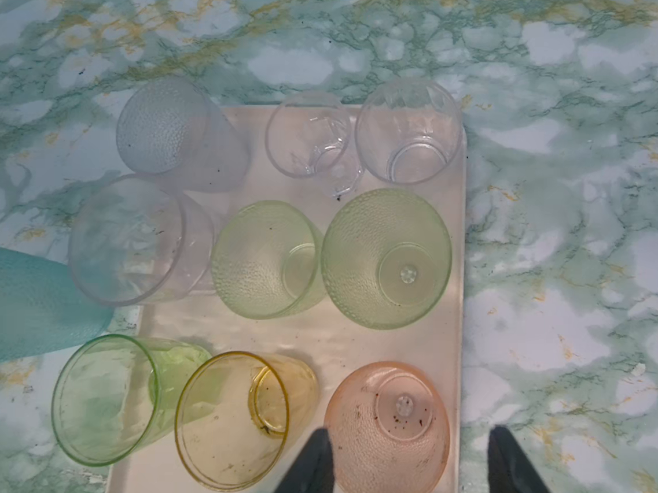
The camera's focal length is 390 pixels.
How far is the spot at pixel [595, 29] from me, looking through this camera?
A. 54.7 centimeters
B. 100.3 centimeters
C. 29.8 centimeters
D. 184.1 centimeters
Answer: C
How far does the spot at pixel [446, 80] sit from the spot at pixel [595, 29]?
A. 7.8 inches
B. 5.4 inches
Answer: B
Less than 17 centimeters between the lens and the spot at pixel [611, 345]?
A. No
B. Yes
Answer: A
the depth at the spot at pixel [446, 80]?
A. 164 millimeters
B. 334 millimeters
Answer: B
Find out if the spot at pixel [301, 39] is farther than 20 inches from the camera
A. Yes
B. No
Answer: B
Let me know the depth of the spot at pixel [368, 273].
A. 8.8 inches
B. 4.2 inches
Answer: A
